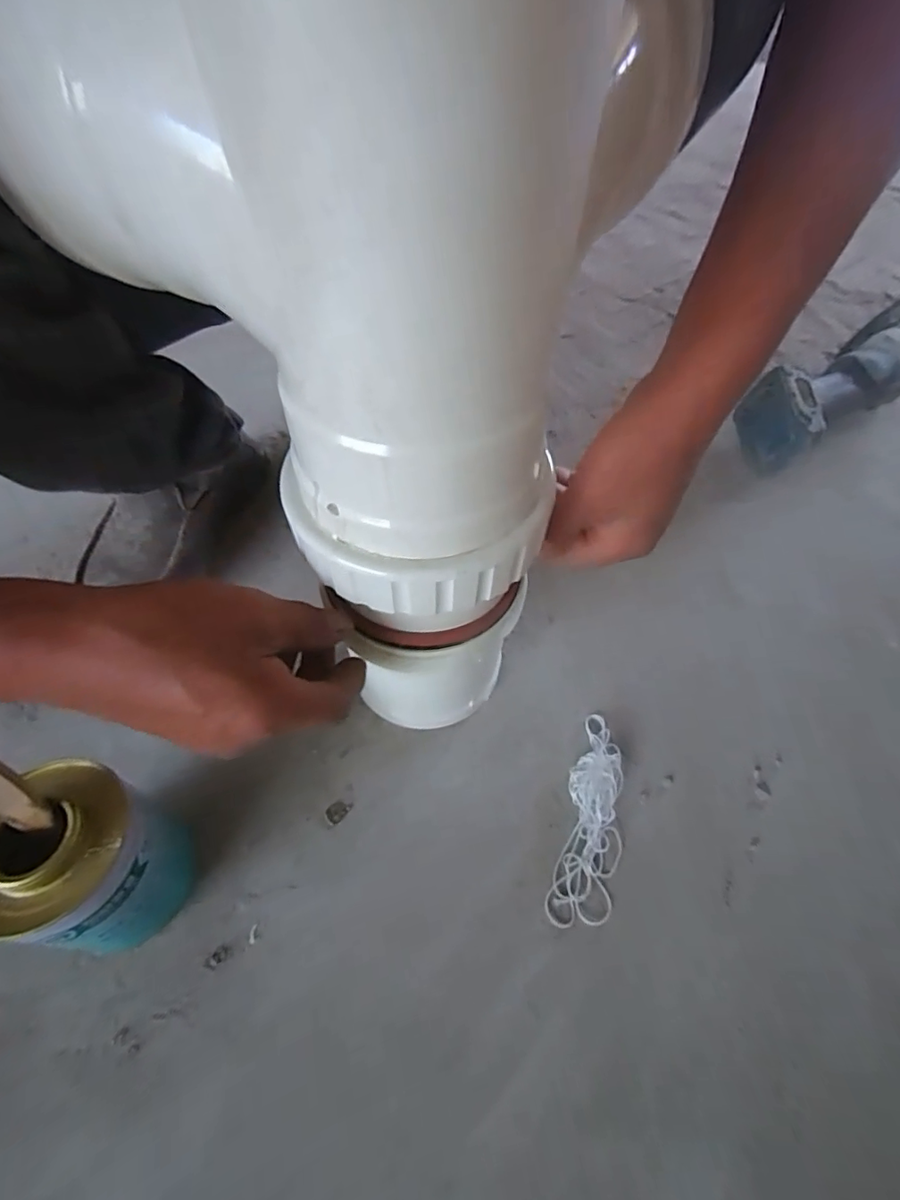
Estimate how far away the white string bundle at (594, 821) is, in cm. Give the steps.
Edges: (599, 714), (559, 928)
True size ≈ 14.9 cm
Size in pixels = √((599 - 559)² + (928 - 714)²) = 218 px
Focal length ≈ 520 px
Distance = focal length × true size / size in pixels = 520 × 14.9 / 218 = 35.5 cm
